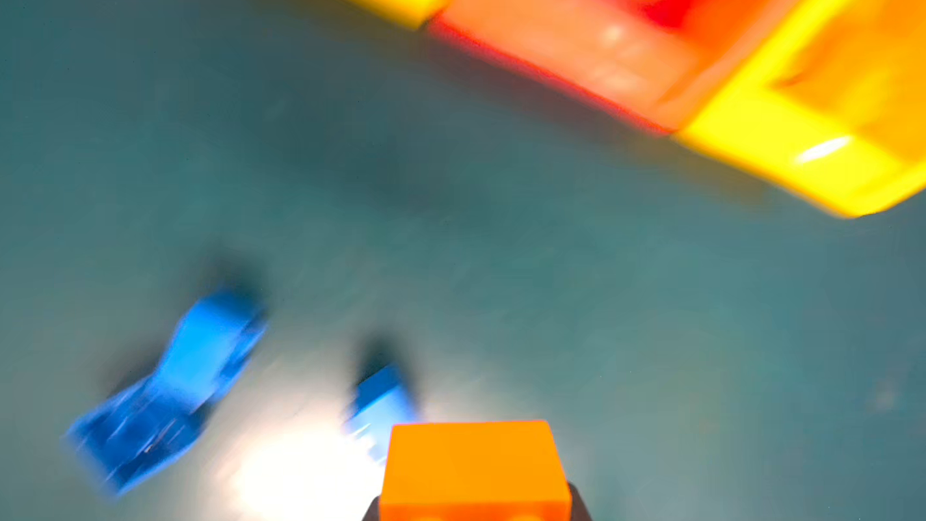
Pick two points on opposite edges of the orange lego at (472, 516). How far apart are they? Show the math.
Real size: about 3.1 cm
Opposite edges: (380, 516), (569, 516)
Size in the image = 569 - 380 = 189 px
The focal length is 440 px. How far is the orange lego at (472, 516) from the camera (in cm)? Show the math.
Depth = focal length * real size / size in the image = 440 * 3.1 / 189 = 7.2 cm
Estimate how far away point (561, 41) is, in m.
0.174
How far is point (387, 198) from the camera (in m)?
0.207
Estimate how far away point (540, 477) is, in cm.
7.5
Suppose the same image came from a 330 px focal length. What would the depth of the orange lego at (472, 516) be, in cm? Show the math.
Depth = focal length * real size / size in the image = 330 * 3.1 / 189 = 5.4 cm
